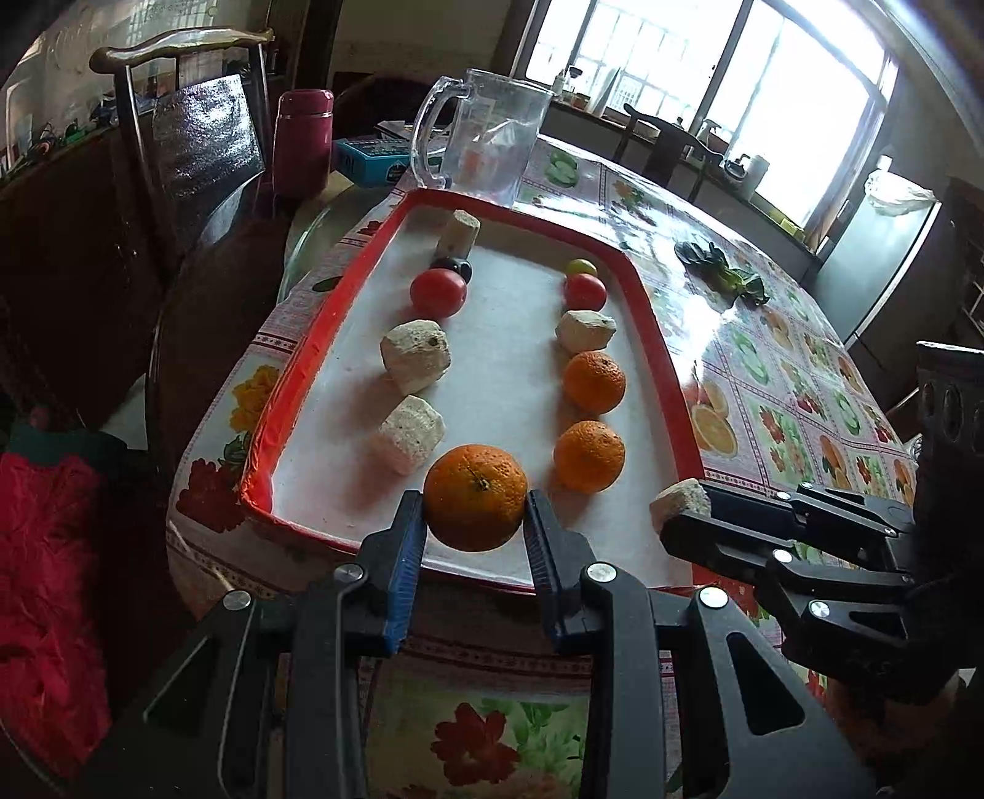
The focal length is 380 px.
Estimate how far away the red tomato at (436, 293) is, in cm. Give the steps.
Actual size ≈ 3.4 cm
Edge pixels: (409, 293), (466, 293)
Size in the image = 466 − 409 = 57 px
Depth = focal length × actual size ÷ size in the image = 380 × 3.4 ÷ 57 = 22.7 cm
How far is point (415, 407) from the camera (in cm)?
15.8
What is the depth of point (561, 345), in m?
0.244
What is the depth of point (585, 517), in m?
0.172
